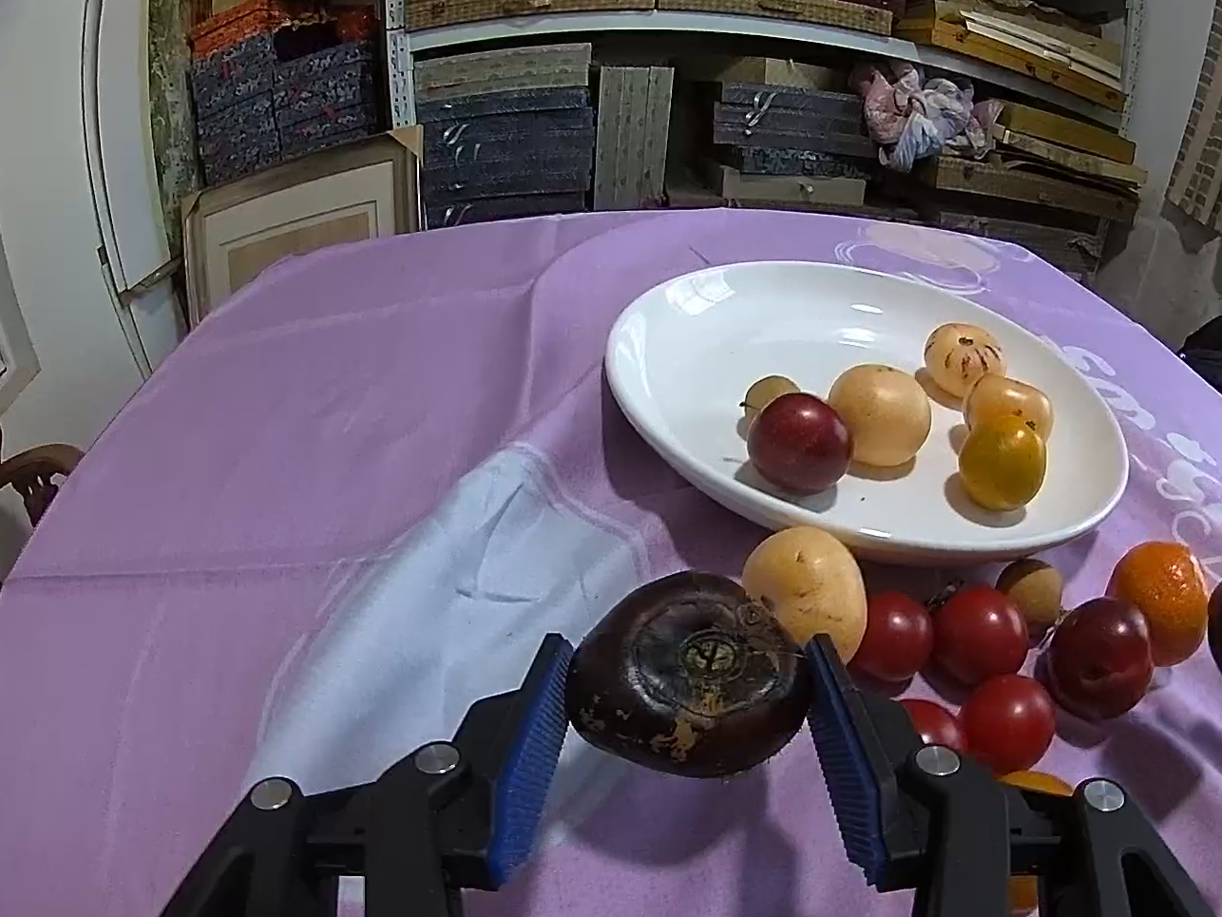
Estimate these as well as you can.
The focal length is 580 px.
**Question:** Would the NumPy slice img[:, :img.shape[1] // 2] include the speckled pale fruit seen at (x=964, y=358)?
A) no B) yes
**Answer:** A)

**Question:** If the wrist camera rolled 180 degrees about its lens axis, on which side of the framed panel seen at (x=308, y=219) would the speckled pale fruit seen at (x=964, y=358) appear, right or left?
A) left B) right
**Answer:** A)

**Question:** Moving a pointer rightward across the image, is the yellow pear-like fruit seen at (x=807, y=591) reached after the yellow-orange citrus seen at (x=1002, y=463)?
A) no B) yes
**Answer:** A)

**Question:** When passing the dark brown round fruit seen at (x=693, y=689) over to the orange seen at (x=1160, y=603), does the object travel rightward in the photo?
A) no B) yes
**Answer:** B)

